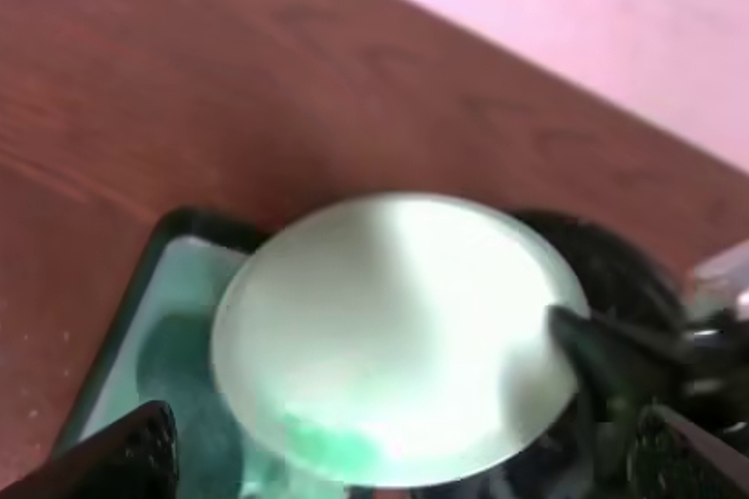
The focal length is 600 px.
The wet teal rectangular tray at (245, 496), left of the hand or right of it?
left
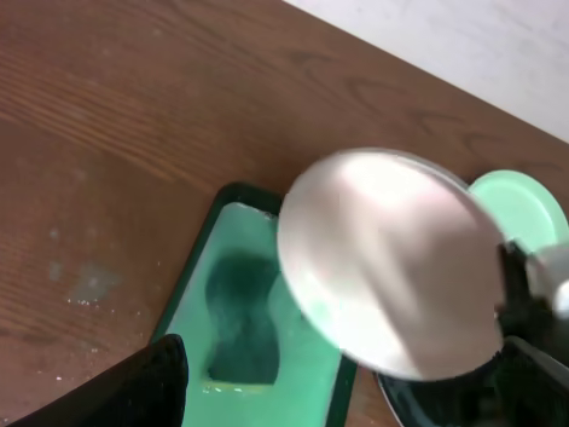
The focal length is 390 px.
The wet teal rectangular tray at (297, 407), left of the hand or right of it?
left
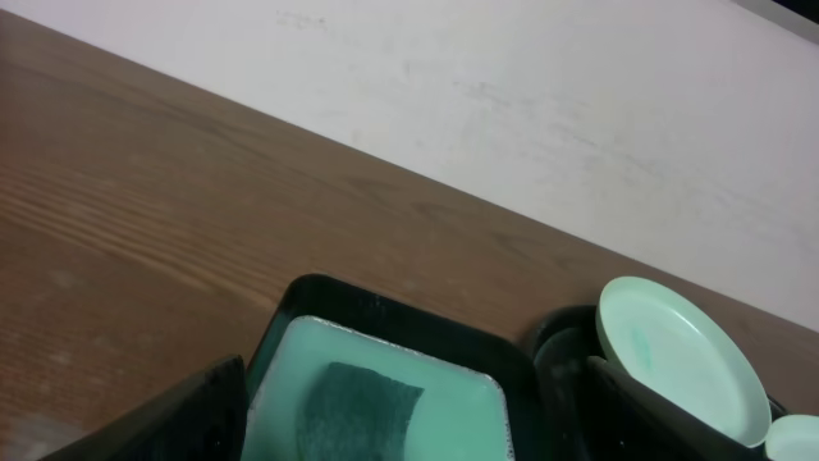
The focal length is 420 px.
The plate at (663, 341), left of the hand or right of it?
right
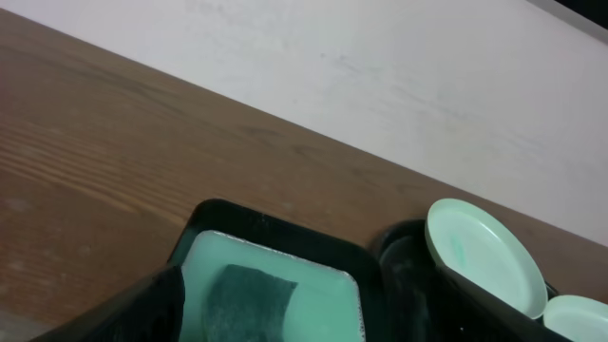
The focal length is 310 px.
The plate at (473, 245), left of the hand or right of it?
right
